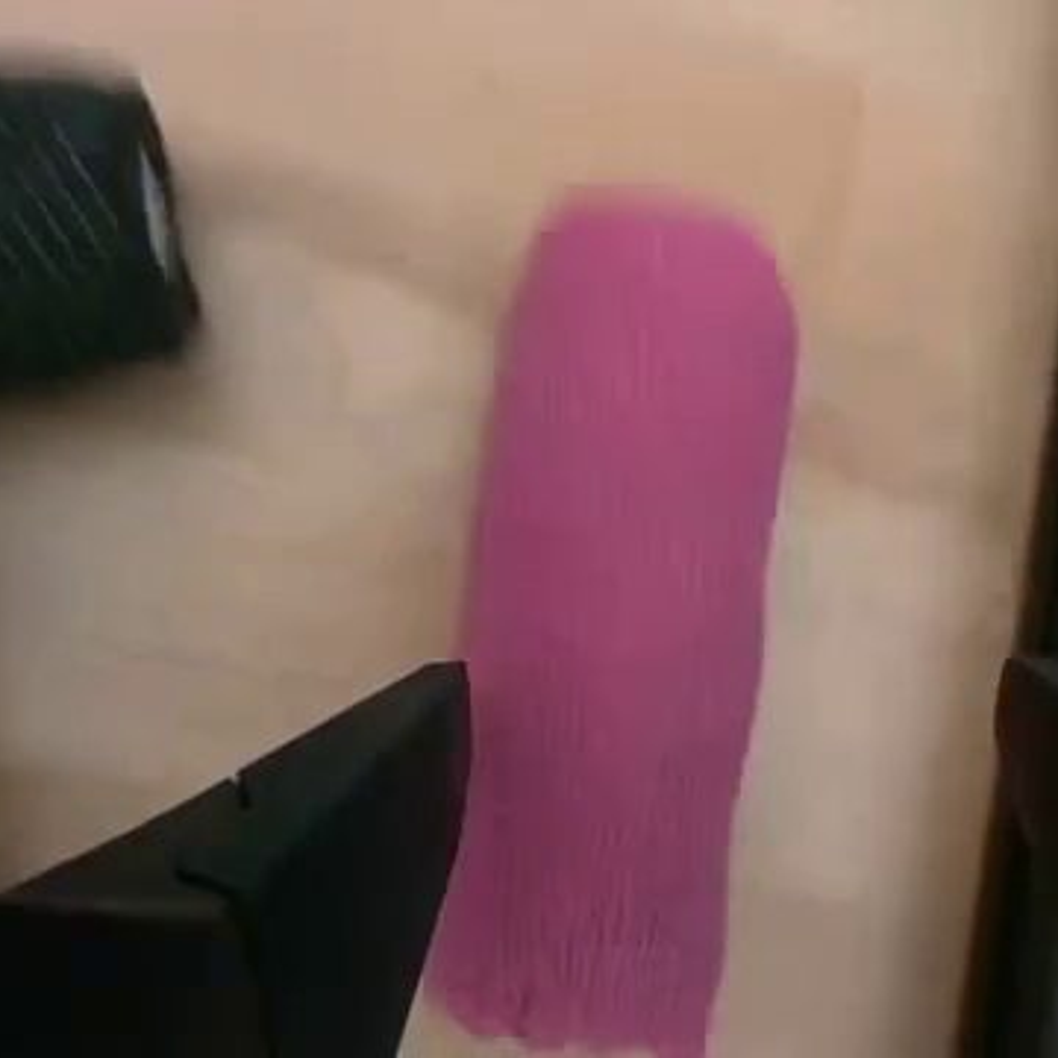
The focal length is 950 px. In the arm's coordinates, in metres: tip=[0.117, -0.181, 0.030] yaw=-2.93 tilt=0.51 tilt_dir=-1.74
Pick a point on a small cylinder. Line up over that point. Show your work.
Small cylinder: pixel (621, 601)
Where the gripper would land: (691, 690)
Error right in the picture: about -0.011 m
Error up in the picture: about 0.013 m
Picture right, in the arm's axes = (cos(yaw), sin(yaw)) = (cos(-2.93), sin(-2.93)) = (-0.978, -0.210)
Picture up, in the arm's axes = (-sin(yaw), cos(yaw)) = (0.210, -0.978)
Move = error right * picture right + error up * picture up = -0.011 * (-0.978, -0.210) + 0.013 * (0.210, -0.978) = (0.013, -0.010) m
Goal = tip + move = (0.117, -0.181) + (0.013, -0.010) = (0.130, -0.191) m
Distance to move = sqrt(0.013^2 + (-0.010)^2) = 0.016 m
Lined up before moving (within 0.02 m)? 0.016 < 0.02, so yes
